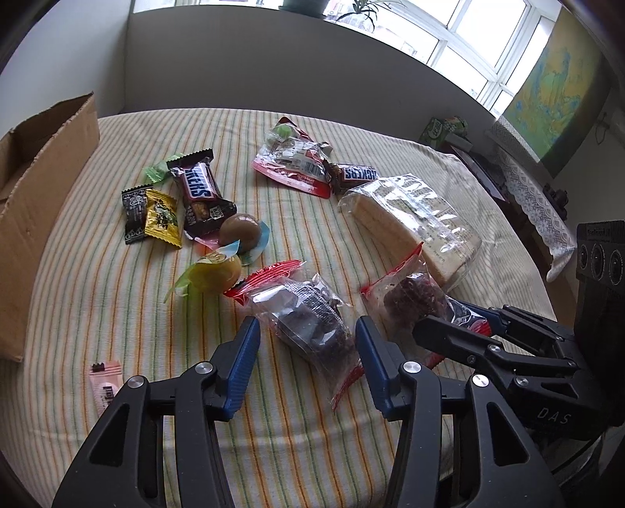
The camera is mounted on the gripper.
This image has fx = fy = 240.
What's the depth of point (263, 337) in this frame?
Somewhere near 12.5 cm.
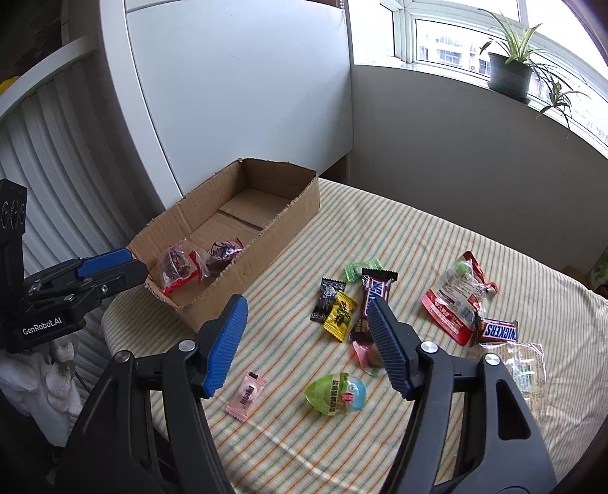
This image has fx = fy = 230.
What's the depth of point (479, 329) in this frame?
Somewhere near 17.8 cm.
